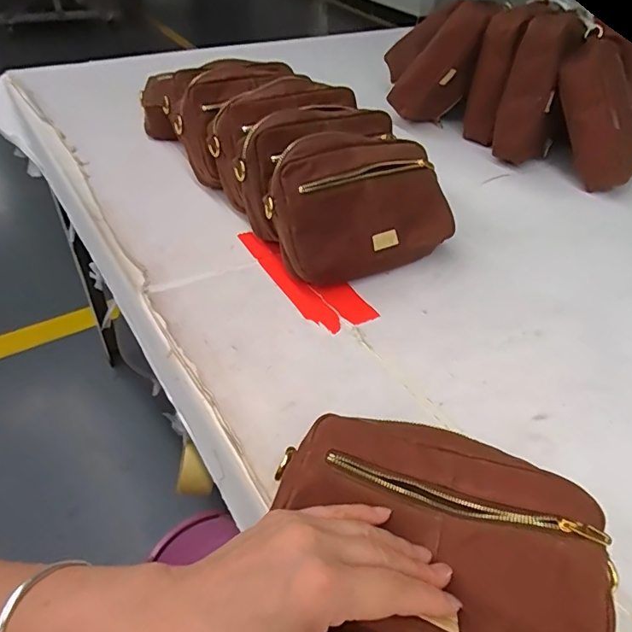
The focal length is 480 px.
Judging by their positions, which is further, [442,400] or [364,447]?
[442,400]

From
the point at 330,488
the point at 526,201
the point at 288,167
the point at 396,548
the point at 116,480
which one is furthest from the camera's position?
the point at 116,480

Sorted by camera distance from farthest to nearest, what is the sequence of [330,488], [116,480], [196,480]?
[116,480], [196,480], [330,488]

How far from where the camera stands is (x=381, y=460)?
0.307 meters

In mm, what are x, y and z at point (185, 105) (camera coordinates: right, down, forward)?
(-165, -267, 617)

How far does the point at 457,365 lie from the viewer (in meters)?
0.447

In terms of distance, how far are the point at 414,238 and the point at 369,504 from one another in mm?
315

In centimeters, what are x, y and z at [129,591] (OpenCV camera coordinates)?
(-8.8, 13.1, 22.9)

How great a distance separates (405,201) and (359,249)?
0.245ft

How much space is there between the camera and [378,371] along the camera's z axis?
435 millimetres

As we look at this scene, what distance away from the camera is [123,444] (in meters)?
1.318

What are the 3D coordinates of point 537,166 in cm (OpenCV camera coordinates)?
(36.2, -24.5, 78.3)

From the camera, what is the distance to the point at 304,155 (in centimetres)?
47.2

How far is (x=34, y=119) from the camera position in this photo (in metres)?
0.846

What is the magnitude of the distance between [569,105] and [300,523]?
28.24 inches

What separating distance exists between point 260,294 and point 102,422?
1049 millimetres

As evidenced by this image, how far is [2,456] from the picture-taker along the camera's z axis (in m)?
1.286

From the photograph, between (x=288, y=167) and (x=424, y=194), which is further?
(x=424, y=194)

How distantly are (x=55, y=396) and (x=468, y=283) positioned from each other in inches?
49.14

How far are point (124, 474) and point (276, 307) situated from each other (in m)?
1.025

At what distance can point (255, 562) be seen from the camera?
0.223 m

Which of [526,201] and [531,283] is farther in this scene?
[526,201]

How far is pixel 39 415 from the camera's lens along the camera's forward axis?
1333 millimetres
